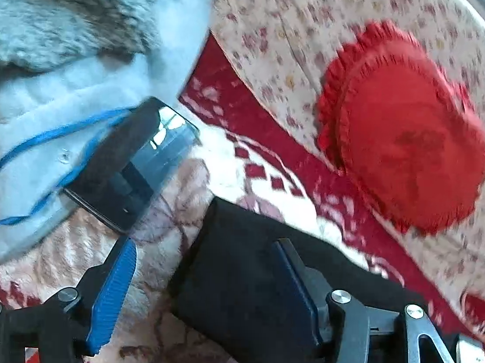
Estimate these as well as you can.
> How far is the red frilled round cushion seen at (x=404, y=130) from the phone seen at (x=129, y=168)?
0.430 meters
> Let me know whether the phone seen at (x=129, y=168) exceeds 0.057 meters in width. (Y/N)
Y
> depth of the red frilled round cushion seen at (x=404, y=130)
0.358 meters
> From the camera, how far is the phone seen at (x=129, y=168)?
0.251 meters
